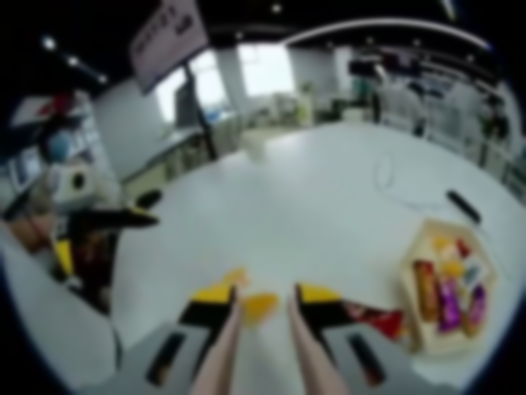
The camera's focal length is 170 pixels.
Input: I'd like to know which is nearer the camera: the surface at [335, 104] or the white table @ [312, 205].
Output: the white table @ [312, 205]
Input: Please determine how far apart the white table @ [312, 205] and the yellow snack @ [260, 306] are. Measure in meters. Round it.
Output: about 0.20 metres
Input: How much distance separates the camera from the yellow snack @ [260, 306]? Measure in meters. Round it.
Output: about 0.16 metres
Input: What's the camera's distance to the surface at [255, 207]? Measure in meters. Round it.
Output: about 0.33 metres
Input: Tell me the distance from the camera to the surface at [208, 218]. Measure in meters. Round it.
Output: about 0.32 metres
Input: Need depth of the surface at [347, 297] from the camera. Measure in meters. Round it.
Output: about 0.16 metres
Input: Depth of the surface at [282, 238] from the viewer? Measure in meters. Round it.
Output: about 0.26 metres
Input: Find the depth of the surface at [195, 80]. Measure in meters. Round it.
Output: about 0.51 metres
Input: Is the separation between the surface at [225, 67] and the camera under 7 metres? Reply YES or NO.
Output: YES
